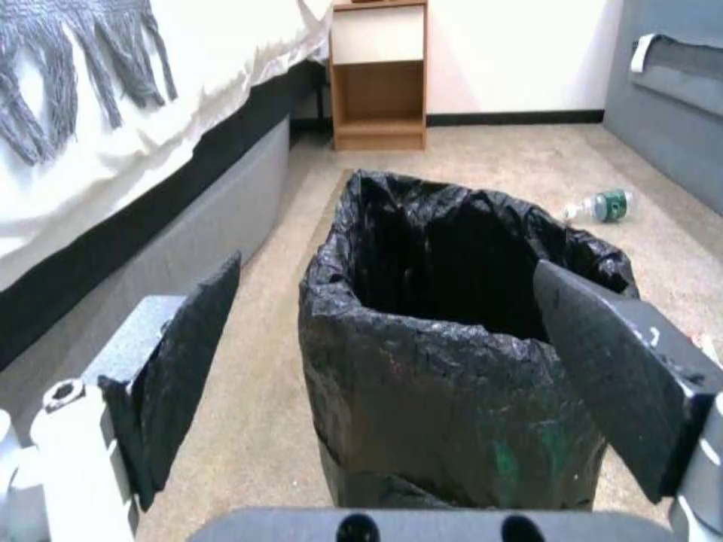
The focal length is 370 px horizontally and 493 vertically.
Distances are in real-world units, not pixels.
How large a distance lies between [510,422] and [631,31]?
5.739 ft

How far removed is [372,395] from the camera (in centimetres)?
26.3

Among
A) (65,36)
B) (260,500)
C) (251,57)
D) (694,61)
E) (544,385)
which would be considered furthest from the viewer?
(694,61)

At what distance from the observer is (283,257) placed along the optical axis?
3.120 feet

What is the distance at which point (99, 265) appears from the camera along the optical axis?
0.497 meters

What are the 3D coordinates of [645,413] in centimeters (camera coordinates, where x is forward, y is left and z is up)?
(8.4, -6.5, -2.5)

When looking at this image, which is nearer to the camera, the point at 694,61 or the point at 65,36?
the point at 65,36

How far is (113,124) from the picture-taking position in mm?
424

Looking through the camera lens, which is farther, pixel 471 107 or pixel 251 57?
pixel 471 107

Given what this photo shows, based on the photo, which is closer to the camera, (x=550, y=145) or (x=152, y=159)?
(x=152, y=159)

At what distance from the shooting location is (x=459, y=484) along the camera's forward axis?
0.824 feet

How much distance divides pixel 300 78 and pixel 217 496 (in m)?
1.201

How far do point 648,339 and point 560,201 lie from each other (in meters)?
1.165

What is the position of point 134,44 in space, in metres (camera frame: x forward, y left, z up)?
(0.475, 0.296, 0.221)

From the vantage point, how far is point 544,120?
172.6 cm

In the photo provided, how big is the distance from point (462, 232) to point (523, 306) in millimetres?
92

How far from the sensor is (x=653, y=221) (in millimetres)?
984

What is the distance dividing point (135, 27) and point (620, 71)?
5.779ft

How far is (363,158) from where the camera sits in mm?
1516

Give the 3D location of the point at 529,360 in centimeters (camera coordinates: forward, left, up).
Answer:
(21.8, -10.0, -4.0)

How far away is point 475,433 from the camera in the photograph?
0.774ft

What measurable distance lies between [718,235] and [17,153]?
134.0 centimetres

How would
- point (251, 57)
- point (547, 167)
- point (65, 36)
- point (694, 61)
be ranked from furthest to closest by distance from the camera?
1. point (547, 167)
2. point (694, 61)
3. point (251, 57)
4. point (65, 36)
